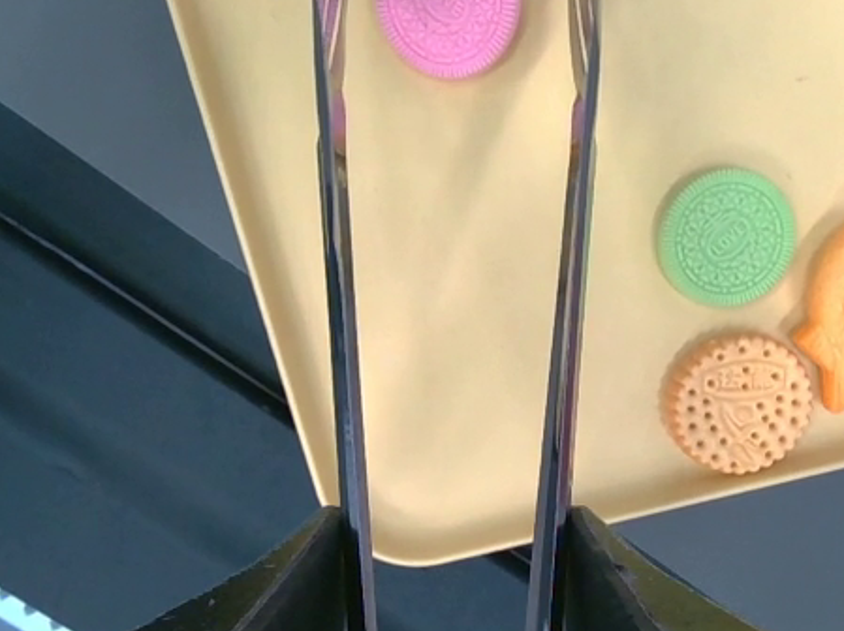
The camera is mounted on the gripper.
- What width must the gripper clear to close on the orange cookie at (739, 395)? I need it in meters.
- 0.048 m.
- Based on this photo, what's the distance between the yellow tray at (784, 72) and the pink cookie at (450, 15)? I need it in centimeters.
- 10.8 cm.
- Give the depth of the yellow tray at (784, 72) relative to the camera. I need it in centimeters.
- 23.3 cm.
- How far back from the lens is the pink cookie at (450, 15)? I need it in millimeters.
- 215 mm.
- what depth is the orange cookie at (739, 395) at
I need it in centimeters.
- 24.5 cm.
